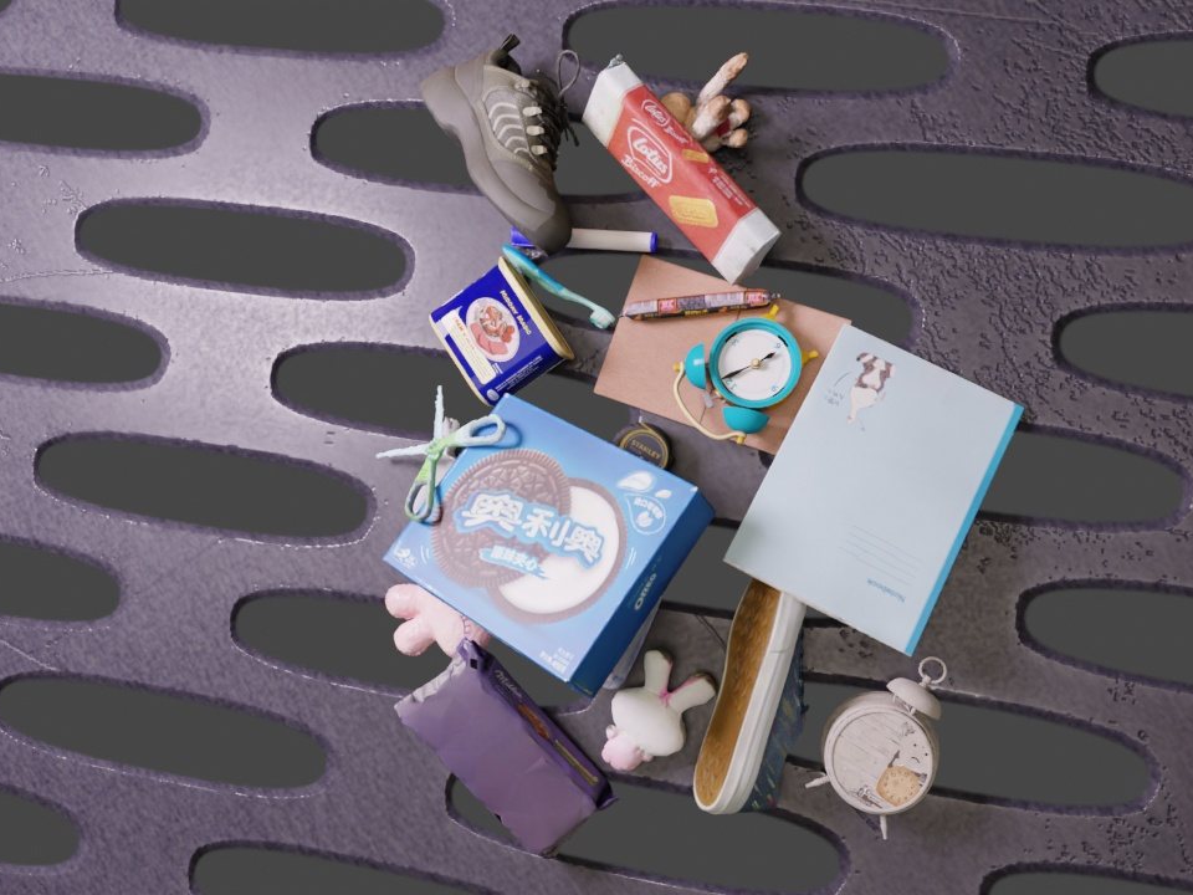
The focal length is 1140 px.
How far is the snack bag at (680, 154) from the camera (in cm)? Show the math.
Opposite edges: (612, 59), (777, 240)
Physical size ≈ 22.7 cm
Size in pixels = √((777 − 612)² + (240 − 59)²) = 245 px
Depth = focal length × physical size / size in pixels = 1140 × 22.7 / 245 = 105.6 cm
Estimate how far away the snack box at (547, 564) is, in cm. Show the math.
Opposite edges: (413, 488), (646, 627)
Physical size ≈ 23.9 cm
Size in pixels = √((646 − 413)² + (627 − 488)²) = 271 px
Depth = focal length × physical size / size in pixels = 1140 × 23.9 / 271 = 100.5 cm
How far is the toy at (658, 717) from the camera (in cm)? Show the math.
Opposite edges: (670, 655), (603, 760)
Physical size ≈ 11.4 cm
Size in pixels = √((670 − 603)² + (760 − 655)²) = 125 px
Depth = focal length × physical size / size in pixels = 1140 × 11.4 / 125 = 104.0 cm
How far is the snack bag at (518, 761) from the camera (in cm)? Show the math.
Opposite edges: (434, 677), (578, 827)
Physical size ≈ 19.0 cm
Size in pixels = √((578 − 434)² + (827 − 677)²) = 208 px
Depth = focal length × physical size / size in pixels = 1140 × 19.0 / 208 = 104.1 cm
